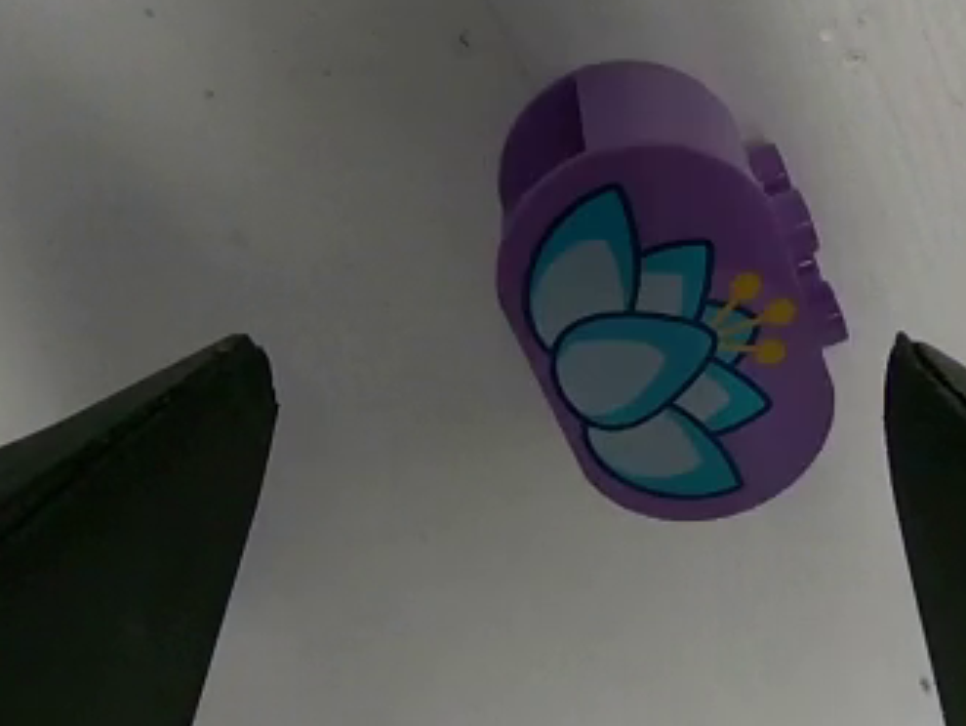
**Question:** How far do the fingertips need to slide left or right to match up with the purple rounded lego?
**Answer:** 0.012 m to the right

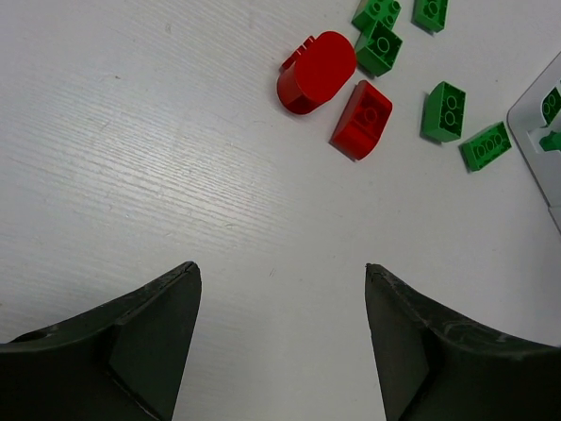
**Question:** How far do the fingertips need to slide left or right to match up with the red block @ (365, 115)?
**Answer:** 0.062 m to the right

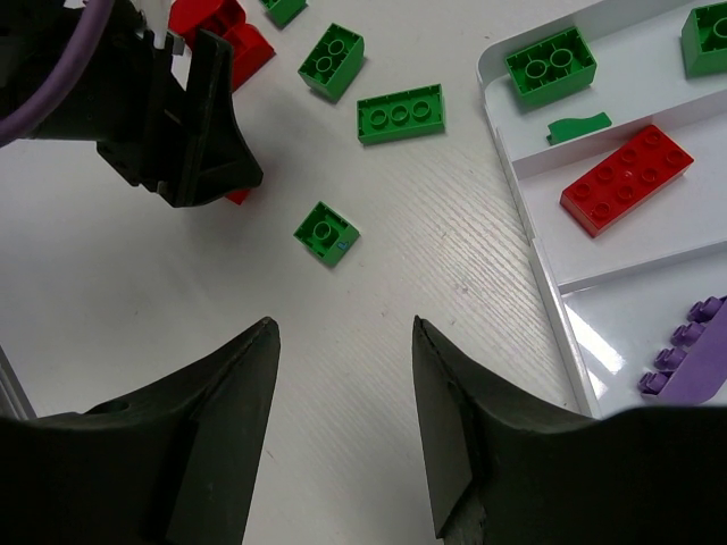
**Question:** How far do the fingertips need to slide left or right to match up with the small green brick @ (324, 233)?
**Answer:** 0.023 m to the left

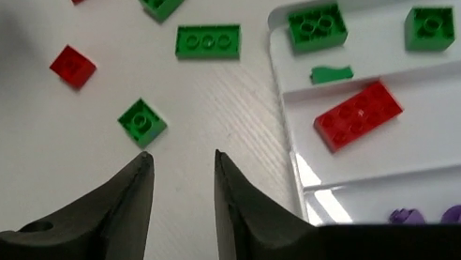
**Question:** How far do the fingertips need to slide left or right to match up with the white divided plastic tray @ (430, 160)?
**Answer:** 0.197 m to the right

